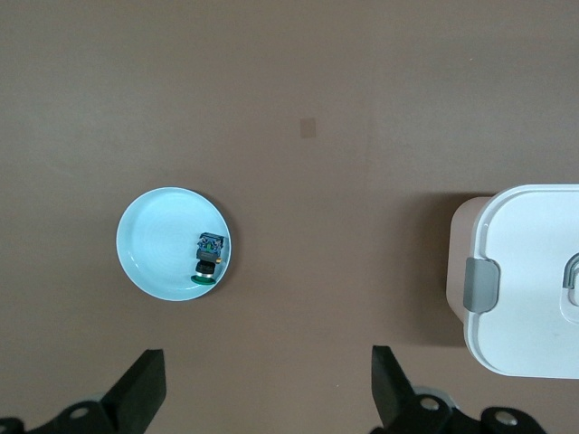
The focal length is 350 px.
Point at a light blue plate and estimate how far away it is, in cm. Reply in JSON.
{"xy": [163, 240], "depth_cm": 57.2}
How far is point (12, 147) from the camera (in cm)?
56.0
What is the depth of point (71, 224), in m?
0.575
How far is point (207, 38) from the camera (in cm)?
52.8
